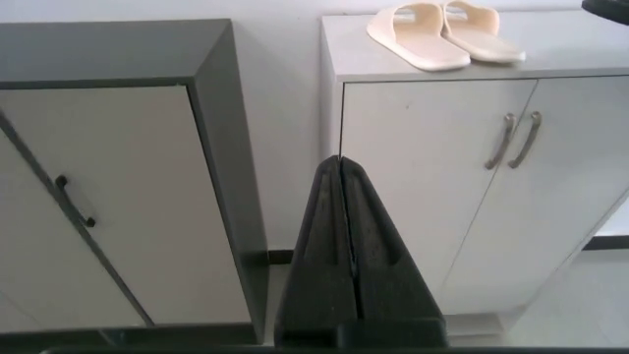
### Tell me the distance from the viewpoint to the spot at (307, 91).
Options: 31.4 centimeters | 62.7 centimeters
62.7 centimeters

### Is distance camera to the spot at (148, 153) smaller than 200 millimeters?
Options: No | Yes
No

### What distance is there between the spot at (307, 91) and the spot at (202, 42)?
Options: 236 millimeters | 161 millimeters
236 millimeters

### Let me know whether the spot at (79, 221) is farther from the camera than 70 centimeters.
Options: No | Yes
No

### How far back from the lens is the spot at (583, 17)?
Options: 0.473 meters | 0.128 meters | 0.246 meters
0.473 meters

